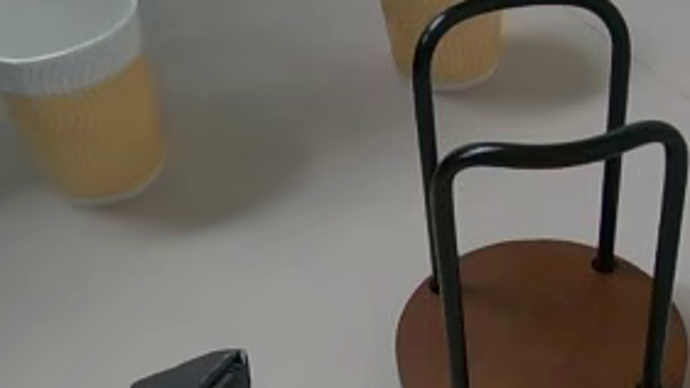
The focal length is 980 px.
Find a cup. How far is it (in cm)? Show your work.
Position in the image: (99, 146)
Endpoints: (6, 105), (151, 76)
Span in pixels = √((151 - 6)² + (105 - 76)²) = 148 px
Actual span ≈ 5.9 cm
Distance = focal length × actual span / span in pixels = 980 × 5.9 / 148 = 39.1 cm
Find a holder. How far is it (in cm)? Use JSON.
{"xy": [551, 310], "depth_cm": 33.1}
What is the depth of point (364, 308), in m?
0.35
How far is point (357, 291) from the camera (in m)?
0.35
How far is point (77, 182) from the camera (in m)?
0.41
